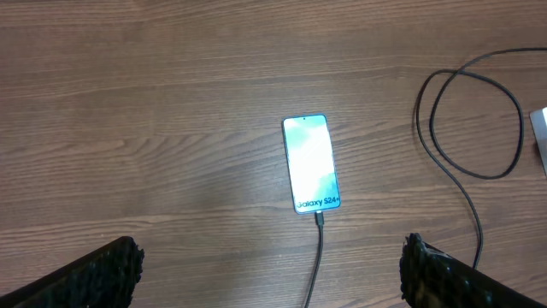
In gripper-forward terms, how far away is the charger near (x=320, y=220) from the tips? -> 0.282 m
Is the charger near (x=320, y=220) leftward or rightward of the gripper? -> Right
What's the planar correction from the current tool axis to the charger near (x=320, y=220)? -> Right 0.073 m; down 0.218 m
